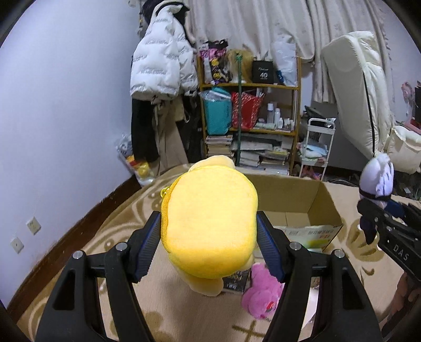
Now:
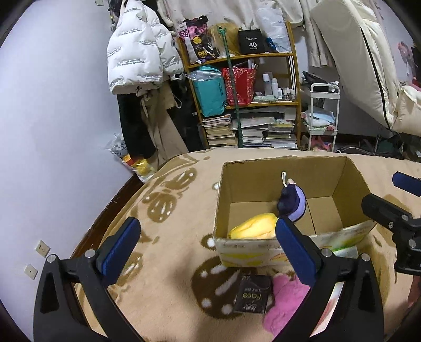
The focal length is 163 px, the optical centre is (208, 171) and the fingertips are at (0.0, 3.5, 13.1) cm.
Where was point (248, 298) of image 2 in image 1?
[231, 278]
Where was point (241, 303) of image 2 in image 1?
[225, 281]
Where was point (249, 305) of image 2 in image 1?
[231, 284]
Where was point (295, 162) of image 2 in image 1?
[278, 180]
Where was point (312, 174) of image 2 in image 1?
[292, 192]
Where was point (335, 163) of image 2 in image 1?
[311, 186]
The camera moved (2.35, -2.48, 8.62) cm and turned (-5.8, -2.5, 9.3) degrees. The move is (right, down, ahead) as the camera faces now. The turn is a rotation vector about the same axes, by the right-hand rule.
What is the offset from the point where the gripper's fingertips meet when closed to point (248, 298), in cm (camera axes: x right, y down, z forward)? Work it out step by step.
Match in image 1: (231, 278)
Lens distortion: too large to triangulate
Depth: about 17.6 cm
Right of the camera: about 5.7 cm
Down from the camera: about 18.3 cm
Offset = (right, down, depth) - fingertips = (5.7, 18.3, 17.6) - (0.0, 3.5, 13.1) = (5.7, 14.8, 4.5) cm
Would closing now pinch that exact spot? no
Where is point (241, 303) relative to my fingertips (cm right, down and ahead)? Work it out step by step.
Match in image 1: (225, 281)
Lens distortion: too large to triangulate
Depth: about 17.3 cm
Right of the camera: about 4.8 cm
Down from the camera: about 18.9 cm
Offset = (right, down, depth) - fingertips = (4.8, 18.9, 17.3) - (0.0, 3.5, 13.1) = (4.8, 15.4, 4.2) cm
Would closing now pinch that exact spot? no
